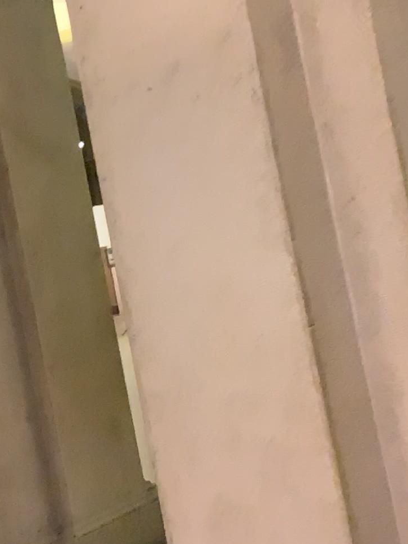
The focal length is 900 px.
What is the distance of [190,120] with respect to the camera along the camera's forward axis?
203 cm

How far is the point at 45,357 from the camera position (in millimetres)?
4539

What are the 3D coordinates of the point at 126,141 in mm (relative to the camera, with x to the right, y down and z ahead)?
(-187, -315, 2162)

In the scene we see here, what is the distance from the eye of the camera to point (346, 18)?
195cm

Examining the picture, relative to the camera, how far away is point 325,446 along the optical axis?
6.35 ft

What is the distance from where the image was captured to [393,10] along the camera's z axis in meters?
2.01

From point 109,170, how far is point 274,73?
485 mm

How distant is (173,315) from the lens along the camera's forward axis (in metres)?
2.15

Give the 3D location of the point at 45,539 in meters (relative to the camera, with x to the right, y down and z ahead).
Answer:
(-0.77, 1.29, 4.42)

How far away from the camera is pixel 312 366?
1.94 meters

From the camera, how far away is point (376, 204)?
1949 mm

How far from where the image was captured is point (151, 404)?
7.38ft

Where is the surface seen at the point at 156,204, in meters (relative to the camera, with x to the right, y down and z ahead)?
(-0.11, -0.16, 2.13)
